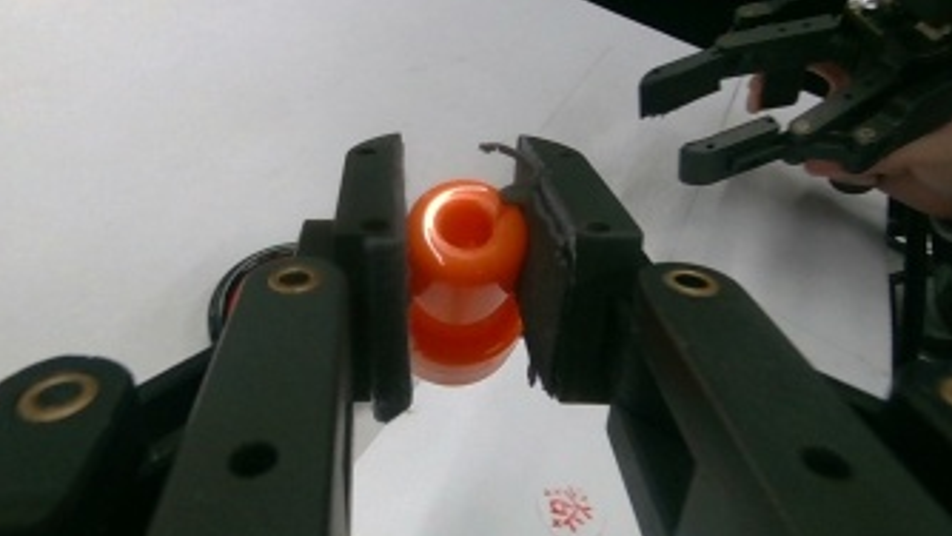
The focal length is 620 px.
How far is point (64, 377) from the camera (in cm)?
6.1
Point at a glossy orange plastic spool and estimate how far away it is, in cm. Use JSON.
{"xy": [463, 226], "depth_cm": 10.5}
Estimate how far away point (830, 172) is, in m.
0.315
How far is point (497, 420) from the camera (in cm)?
22.3
